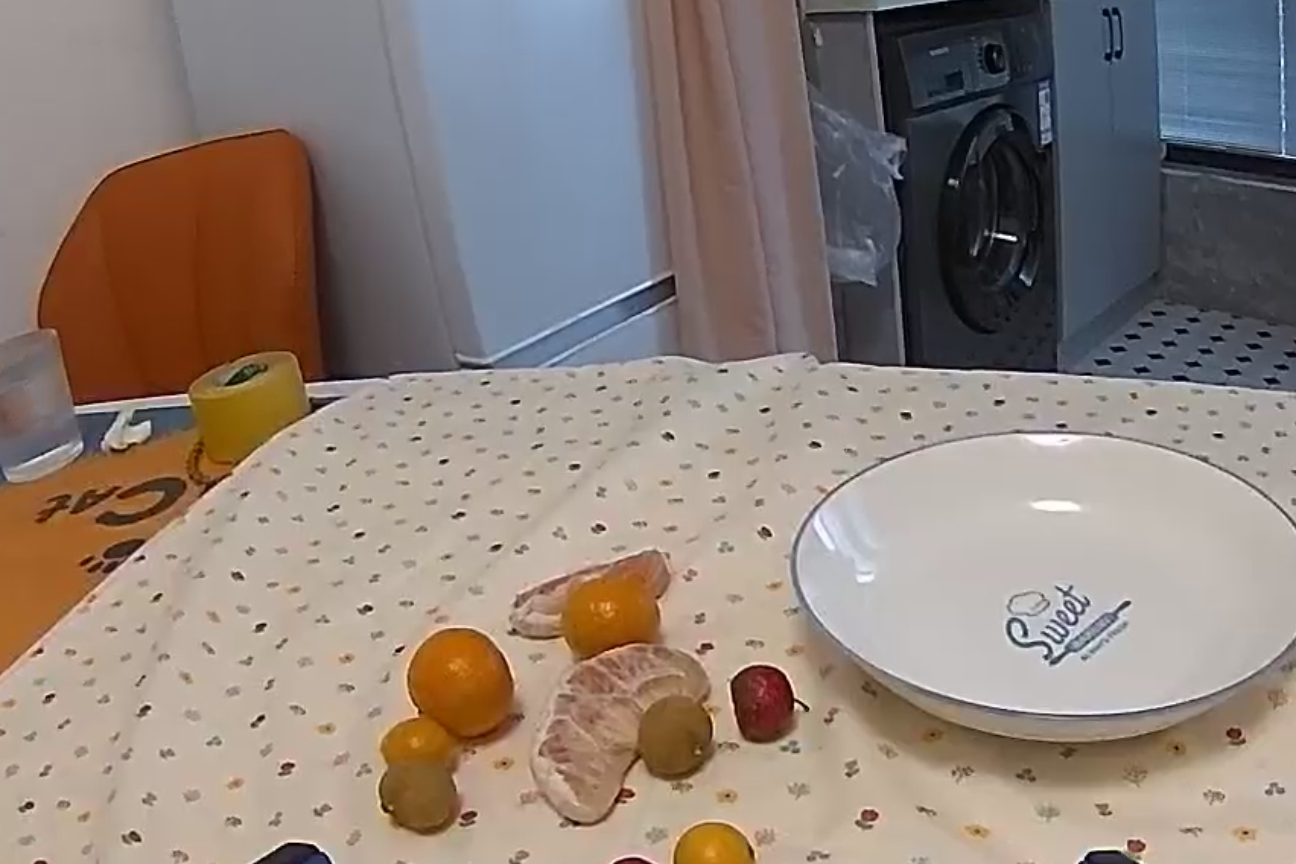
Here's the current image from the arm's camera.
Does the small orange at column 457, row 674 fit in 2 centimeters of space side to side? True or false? false
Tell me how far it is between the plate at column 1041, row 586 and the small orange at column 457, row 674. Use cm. approximately 23.8 centimeters
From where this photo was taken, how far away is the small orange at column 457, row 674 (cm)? approximately 41.6 centimeters
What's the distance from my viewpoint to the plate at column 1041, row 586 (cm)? approximately 45.7 centimeters
